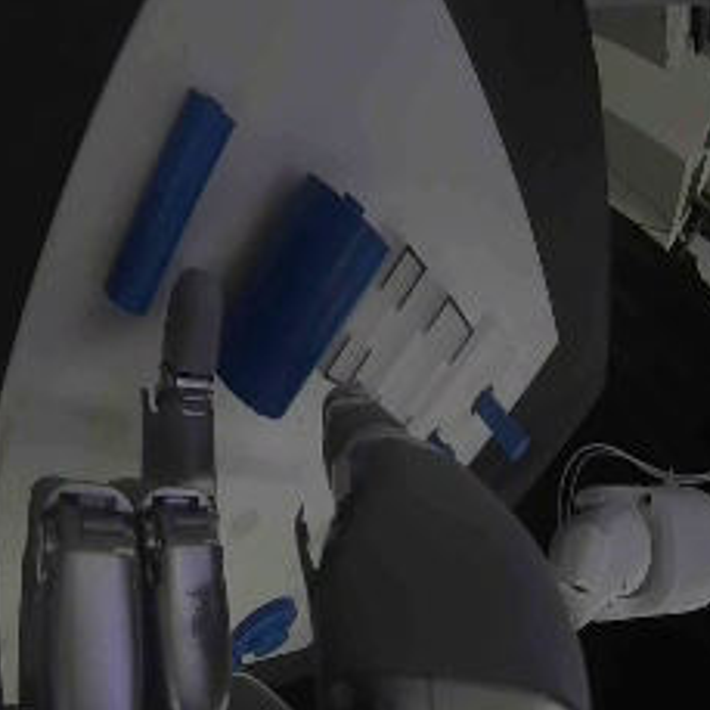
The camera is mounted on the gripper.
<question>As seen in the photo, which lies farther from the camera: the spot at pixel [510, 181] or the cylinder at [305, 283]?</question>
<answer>the spot at pixel [510, 181]</answer>
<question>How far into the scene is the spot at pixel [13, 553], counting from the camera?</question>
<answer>4.4 inches</answer>
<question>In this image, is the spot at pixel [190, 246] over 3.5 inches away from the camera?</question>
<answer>yes</answer>
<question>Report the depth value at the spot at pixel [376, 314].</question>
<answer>7.1 inches</answer>
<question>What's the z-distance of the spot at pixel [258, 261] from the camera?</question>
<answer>5.1 inches</answer>
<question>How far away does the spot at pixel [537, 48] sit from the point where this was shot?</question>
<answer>7.4 inches</answer>
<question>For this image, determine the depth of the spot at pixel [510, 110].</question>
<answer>7.7 inches</answer>
